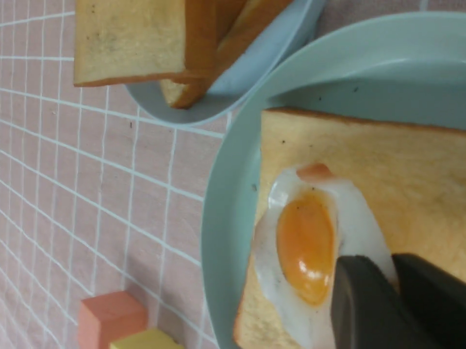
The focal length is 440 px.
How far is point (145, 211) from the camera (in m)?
0.31
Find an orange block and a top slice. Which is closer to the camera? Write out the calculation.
Orange block: pixel (112, 319), depth: about 29.6 cm
Top slice: pixel (145, 39), depth: about 20.3 cm
Depths: 20.3 < 29.6
Closer to the camera: top slice
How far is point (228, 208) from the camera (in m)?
0.23
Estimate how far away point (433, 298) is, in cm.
9.0
